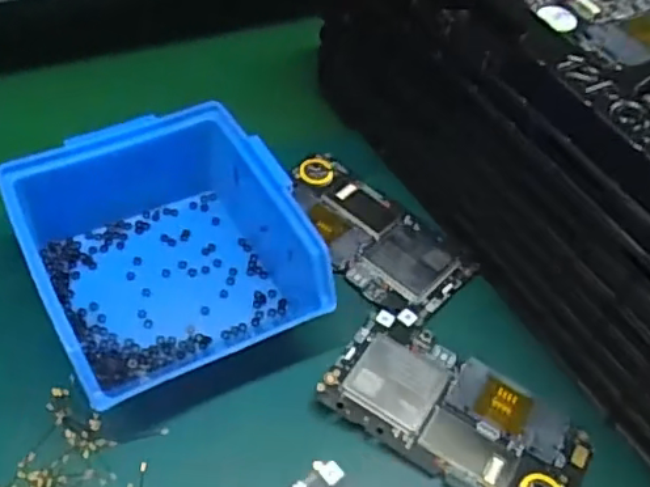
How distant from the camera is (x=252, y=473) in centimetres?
33.5

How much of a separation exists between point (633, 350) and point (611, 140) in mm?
99

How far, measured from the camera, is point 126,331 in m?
0.37

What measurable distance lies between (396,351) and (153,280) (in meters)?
0.13

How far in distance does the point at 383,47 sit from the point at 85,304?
22.3 centimetres

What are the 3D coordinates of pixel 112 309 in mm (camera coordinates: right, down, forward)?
(-110, 34, 378)

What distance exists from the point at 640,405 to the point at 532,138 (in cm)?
13.6

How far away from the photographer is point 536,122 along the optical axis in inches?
13.69

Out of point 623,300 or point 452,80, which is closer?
point 623,300

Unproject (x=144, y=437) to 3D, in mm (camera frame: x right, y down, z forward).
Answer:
(-85, 91, 343)

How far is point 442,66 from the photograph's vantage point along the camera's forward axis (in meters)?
0.39

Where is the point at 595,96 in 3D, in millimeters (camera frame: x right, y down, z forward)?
(118, -64, 326)

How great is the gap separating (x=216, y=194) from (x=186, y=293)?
7.4cm

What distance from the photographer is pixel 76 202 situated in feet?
1.31

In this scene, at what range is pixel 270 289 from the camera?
397 millimetres

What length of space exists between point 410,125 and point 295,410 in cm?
18.3

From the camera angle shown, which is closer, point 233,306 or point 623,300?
point 623,300

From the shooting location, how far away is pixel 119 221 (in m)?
0.41

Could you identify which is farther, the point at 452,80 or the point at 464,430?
the point at 452,80

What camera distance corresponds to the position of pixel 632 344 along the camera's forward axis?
34.5 centimetres

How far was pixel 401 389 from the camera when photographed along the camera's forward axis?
14.18 inches
